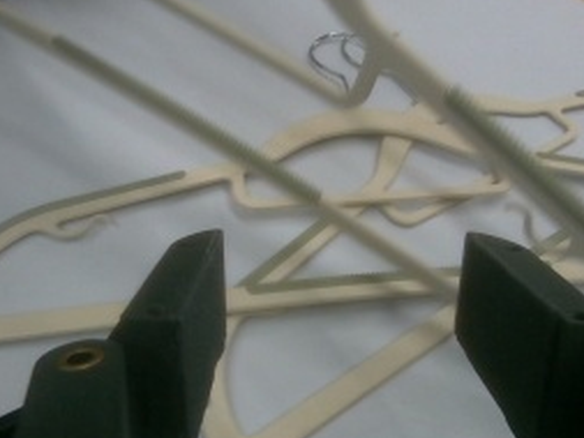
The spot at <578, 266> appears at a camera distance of 256 millimetres.
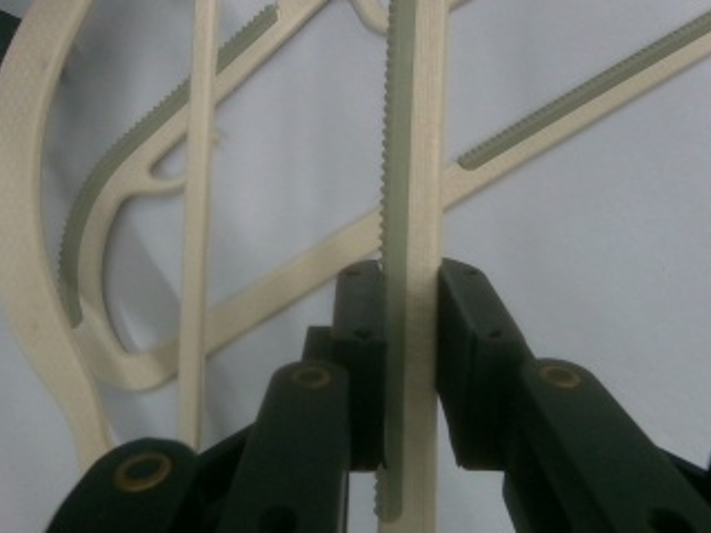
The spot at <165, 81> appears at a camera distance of 158 millimetres.
